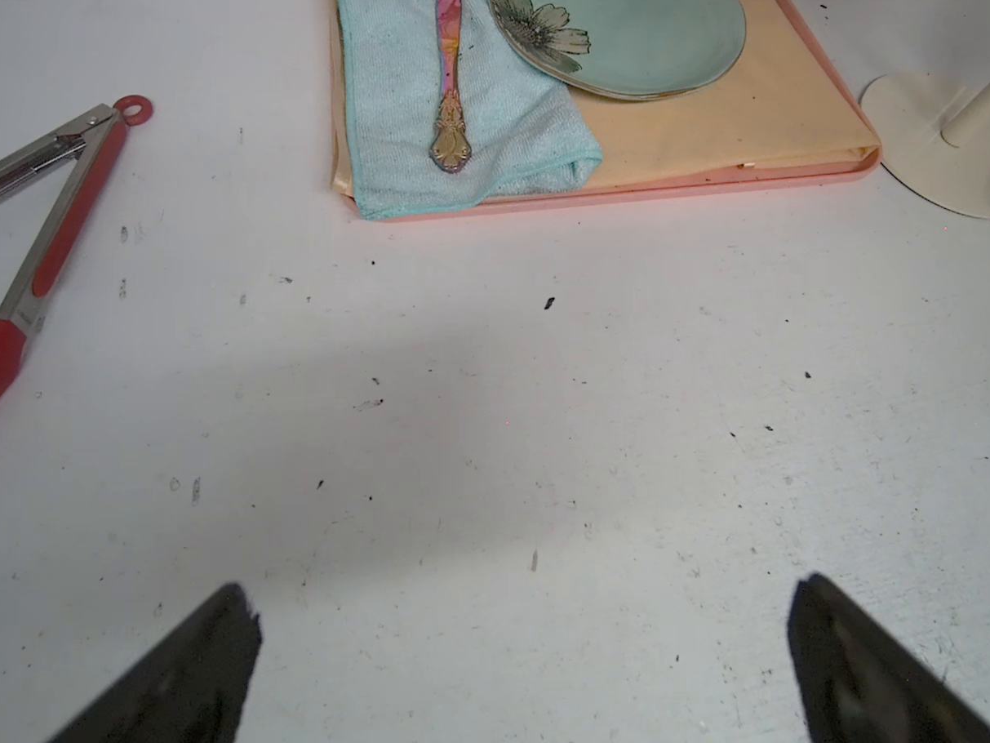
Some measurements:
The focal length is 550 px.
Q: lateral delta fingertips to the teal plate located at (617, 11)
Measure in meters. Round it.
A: Right 0.08m.
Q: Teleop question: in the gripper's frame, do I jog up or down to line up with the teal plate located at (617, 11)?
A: Up.
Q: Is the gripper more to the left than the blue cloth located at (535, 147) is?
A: Yes.
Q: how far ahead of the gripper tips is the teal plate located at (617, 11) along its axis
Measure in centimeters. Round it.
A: 43cm.
